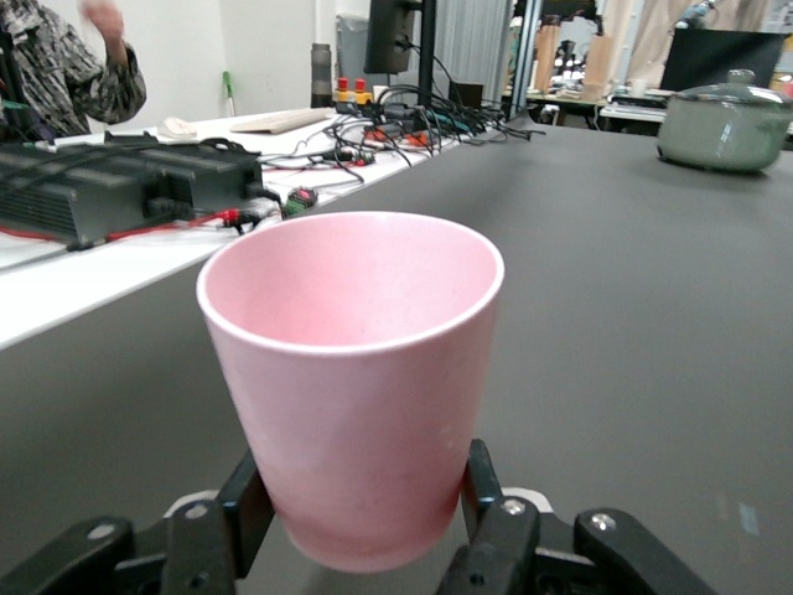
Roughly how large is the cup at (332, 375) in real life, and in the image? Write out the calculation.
Real size ≈ 9.6 cm
Edges: (301, 550), (362, 212)
Size in pixels = √((362 − 301)² + (550 − 212)²) = 343 px
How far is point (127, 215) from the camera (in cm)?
50.7
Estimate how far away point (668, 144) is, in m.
1.071
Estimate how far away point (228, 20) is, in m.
2.522
